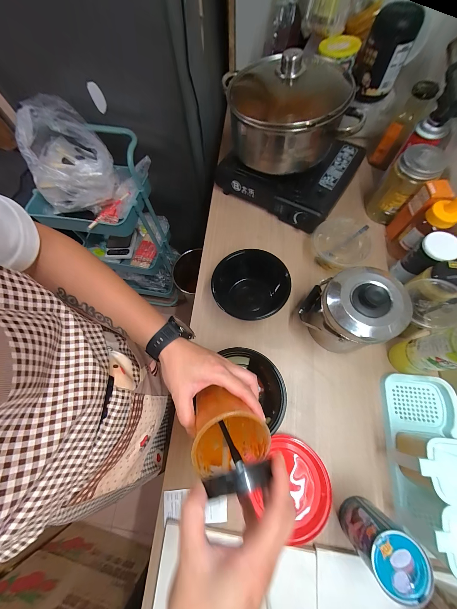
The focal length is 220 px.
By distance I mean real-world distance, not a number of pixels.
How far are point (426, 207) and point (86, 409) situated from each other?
70.2 centimetres

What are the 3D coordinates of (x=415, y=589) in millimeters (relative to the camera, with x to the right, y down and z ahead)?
(241, 368, 274)

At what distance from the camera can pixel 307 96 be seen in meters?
0.515

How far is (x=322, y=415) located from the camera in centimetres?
46.4

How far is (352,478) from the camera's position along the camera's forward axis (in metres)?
0.414

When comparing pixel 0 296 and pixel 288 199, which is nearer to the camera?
pixel 0 296

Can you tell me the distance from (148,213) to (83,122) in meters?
0.349

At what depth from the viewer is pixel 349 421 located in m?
0.453

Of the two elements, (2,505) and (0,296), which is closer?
(2,505)

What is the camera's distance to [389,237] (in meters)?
0.581

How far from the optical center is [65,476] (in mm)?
238

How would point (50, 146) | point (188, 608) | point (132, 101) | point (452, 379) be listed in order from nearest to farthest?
point (188, 608)
point (452, 379)
point (132, 101)
point (50, 146)

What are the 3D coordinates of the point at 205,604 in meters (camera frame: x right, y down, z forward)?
(-0.016, 0.216, 0.151)

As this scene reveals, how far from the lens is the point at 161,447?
51.8 centimetres

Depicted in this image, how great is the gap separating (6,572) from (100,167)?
141.9 centimetres

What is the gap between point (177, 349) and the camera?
0.950 feet

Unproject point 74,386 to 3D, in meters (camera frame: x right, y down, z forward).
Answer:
(-0.170, 0.092, 0.238)

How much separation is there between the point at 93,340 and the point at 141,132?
86.5 cm

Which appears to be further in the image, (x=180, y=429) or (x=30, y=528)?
(x=180, y=429)

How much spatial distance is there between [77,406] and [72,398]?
11 mm

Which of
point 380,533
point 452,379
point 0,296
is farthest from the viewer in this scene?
point 452,379

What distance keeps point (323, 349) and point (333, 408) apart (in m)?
0.126

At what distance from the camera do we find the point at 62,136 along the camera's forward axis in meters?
0.835
